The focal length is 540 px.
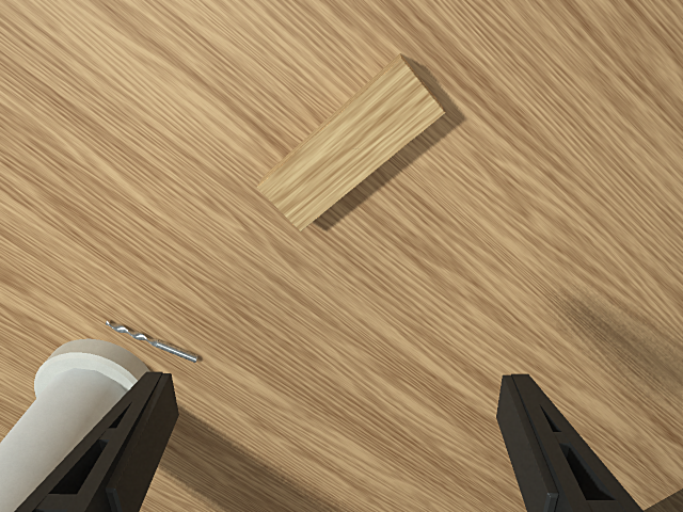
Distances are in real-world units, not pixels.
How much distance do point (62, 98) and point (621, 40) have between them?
326mm

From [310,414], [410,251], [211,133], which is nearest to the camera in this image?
[211,133]

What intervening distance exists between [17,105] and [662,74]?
1.247 ft

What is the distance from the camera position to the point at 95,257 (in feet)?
1.245

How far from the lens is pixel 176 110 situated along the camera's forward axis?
328mm

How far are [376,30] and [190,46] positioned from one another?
10.7cm

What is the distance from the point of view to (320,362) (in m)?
0.408

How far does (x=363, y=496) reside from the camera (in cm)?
47.2

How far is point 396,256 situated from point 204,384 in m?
0.188

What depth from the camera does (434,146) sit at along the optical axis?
1.076 ft

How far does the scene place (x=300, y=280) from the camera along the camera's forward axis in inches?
14.84

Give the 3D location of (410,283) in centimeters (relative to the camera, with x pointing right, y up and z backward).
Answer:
(4.7, -1.9, -37.2)

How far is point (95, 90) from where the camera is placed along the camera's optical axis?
1.069ft

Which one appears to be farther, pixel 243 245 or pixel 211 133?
pixel 243 245

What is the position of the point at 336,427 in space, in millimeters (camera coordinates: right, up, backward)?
(-4, -139, -437)

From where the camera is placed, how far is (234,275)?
37.9 cm

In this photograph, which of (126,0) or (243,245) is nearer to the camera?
(126,0)

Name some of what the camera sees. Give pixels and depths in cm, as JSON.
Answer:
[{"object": "block", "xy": [351, 143], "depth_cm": 30.8}]
